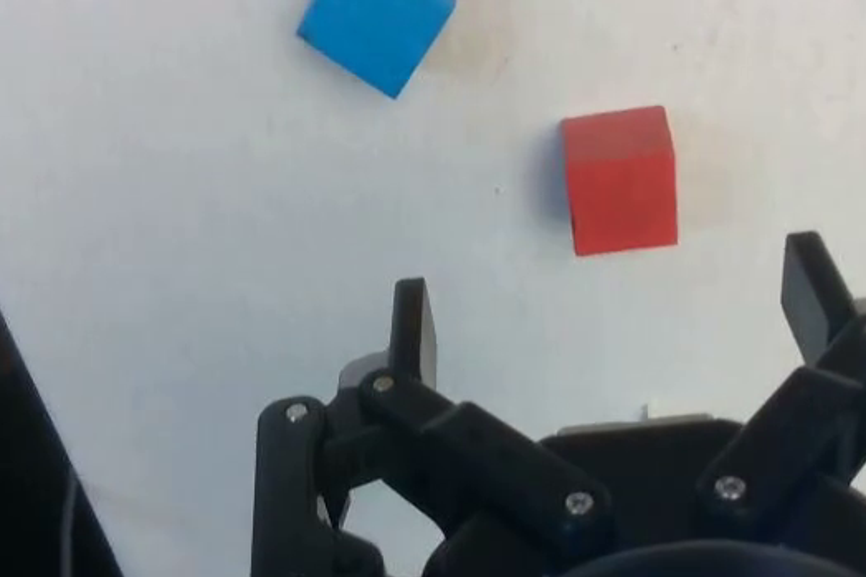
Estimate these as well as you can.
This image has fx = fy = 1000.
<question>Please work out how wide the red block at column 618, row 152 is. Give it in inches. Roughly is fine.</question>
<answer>From the image, the width of the red block at column 618, row 152 is estimated at 2 inches.</answer>
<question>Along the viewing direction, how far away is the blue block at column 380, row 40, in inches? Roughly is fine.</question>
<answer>The blue block at column 380, row 40 sits 17 inches from the camera.</answer>
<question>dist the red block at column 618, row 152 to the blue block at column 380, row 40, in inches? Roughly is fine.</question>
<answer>Measured point to point, the red block at column 618, row 152 and the blue block at column 380, row 40 are 5 inches apart.</answer>
